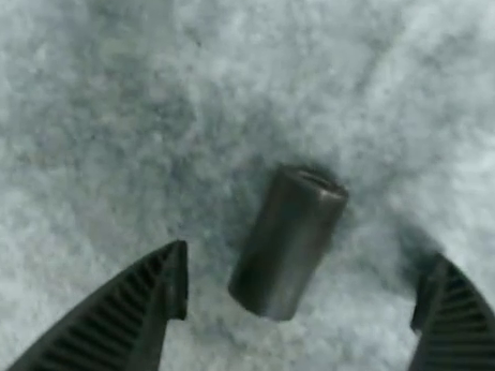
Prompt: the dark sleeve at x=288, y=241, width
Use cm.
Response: Around 1.7 centimetres, I'd say.

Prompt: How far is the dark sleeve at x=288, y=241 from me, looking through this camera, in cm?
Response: It's 10.9 centimetres away.

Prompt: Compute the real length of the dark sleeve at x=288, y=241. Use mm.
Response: around 39 millimetres

